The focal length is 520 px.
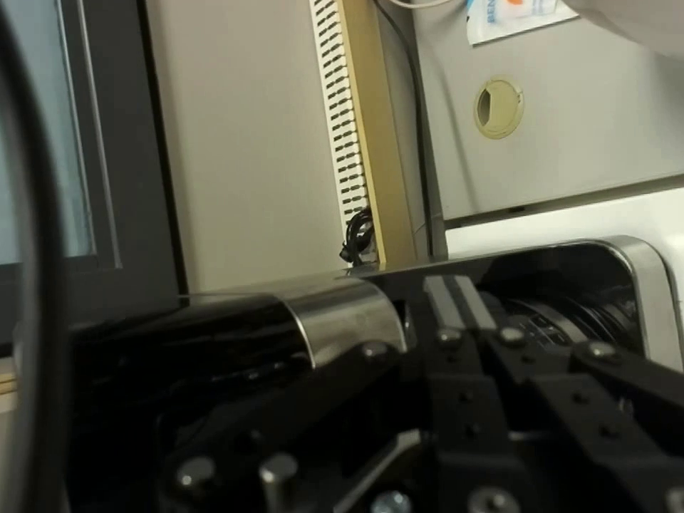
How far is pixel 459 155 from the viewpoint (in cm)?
65.1

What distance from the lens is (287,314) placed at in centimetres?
20.3

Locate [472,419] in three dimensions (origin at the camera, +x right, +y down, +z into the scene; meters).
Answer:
(0.023, 0.029, 0.092)

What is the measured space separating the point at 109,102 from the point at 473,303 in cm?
49.1

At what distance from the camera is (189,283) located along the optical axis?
549 millimetres

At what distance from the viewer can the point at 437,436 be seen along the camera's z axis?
9.1cm

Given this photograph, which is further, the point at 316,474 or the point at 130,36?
the point at 130,36

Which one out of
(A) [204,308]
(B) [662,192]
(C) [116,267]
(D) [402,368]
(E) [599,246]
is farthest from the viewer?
(C) [116,267]

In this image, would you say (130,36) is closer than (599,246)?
No

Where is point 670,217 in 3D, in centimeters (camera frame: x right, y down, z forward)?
(22.4, -2.7, 35.3)

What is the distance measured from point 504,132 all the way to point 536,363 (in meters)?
0.522

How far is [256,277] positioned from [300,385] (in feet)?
1.607

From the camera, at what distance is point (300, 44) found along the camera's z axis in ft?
2.184

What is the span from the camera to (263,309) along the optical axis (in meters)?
0.203

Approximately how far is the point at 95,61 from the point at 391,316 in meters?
0.458

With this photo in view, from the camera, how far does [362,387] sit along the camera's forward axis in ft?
0.349

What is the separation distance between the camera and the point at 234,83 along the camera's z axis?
1.994ft
